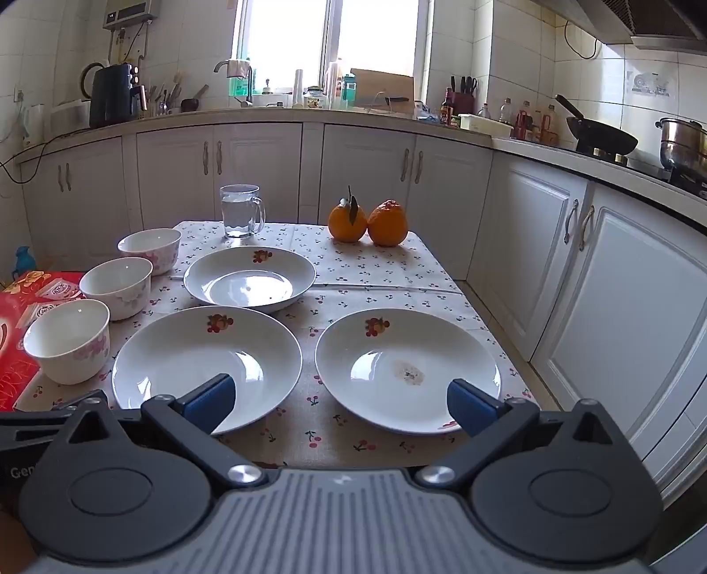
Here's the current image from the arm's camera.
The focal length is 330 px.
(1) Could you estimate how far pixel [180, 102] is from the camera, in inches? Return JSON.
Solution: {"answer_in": 55.0}
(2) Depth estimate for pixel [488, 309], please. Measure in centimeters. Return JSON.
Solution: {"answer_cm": 136.3}
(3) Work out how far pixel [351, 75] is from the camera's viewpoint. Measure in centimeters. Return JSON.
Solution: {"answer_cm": 122.5}
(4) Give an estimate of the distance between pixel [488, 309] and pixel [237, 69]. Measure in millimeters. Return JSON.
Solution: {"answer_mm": 1634}
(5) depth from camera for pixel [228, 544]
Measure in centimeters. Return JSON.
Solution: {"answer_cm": 3.7}
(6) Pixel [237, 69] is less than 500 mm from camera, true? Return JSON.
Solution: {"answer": false}
